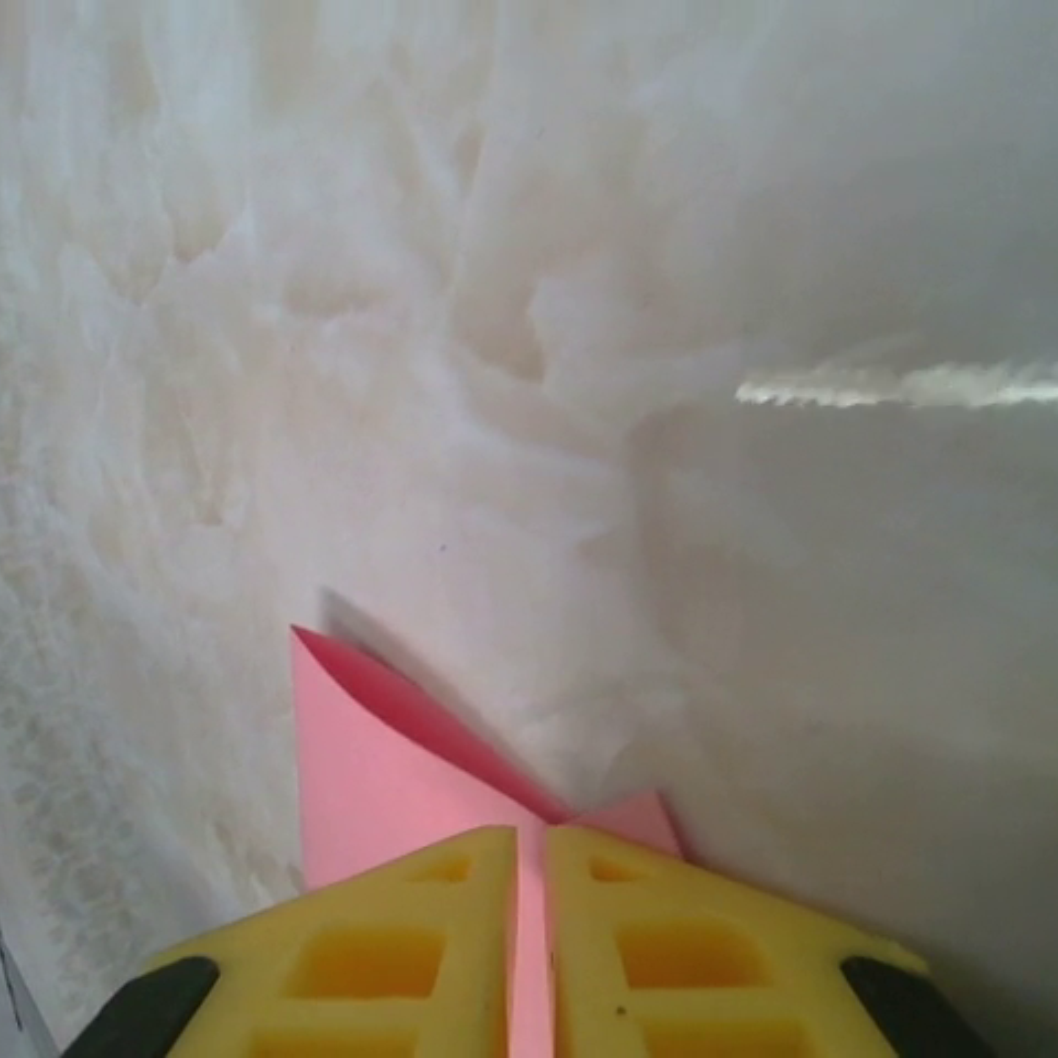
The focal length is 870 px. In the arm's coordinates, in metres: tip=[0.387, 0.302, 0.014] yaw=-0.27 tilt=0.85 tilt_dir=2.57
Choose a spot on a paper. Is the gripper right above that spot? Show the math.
Paper: pixel (364, 761)
Going straight down, the gripper lands at: (570, 847)
Offset right in the image: about -0.033 m
Offset up in the image: about 0.000 m
Image right, in the arm's axes = (cos(yaw), sin(yaw)) = (cos(-0.27), sin(-0.27)) = (0.964, -0.267)
Image up, in the arm's axes = (-sin(yaw), cos(yaw)) = (0.267, 0.964)
Move = offset right * image right + offset up * image up = -0.033 * (0.964, -0.267) + 0.000 * (0.267, 0.964) = (-0.032, 0.009) m
Target = tip + move = (0.387, 0.302) + (-0.032, 0.009) = (0.355, 0.311) m
Length of the move = sqrt((-0.032)^2 + 0.009^2) = 0.033 m
Lined up (within 0.02 m)? 0.033 >= 0.02, so no
